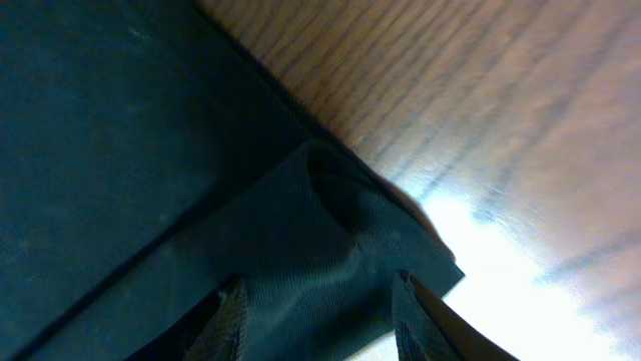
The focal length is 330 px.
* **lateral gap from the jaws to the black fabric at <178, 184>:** Left: 2 inches.
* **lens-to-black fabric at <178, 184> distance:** 5 inches.
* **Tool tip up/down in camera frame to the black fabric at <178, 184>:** Up.
